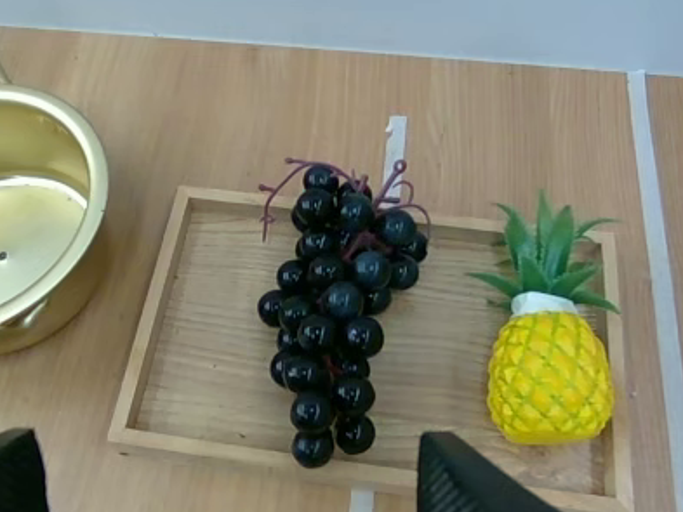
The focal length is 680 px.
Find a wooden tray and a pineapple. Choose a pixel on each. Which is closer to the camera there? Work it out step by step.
Wooden tray: pixel (200, 398), depth: about 36.7 cm
Pineapple: pixel (551, 394), depth: about 30.4 cm
Depths: 30.4 < 36.7
Answer: pineapple
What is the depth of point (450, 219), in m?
0.396
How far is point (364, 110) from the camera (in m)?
0.466
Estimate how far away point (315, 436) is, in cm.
32.0
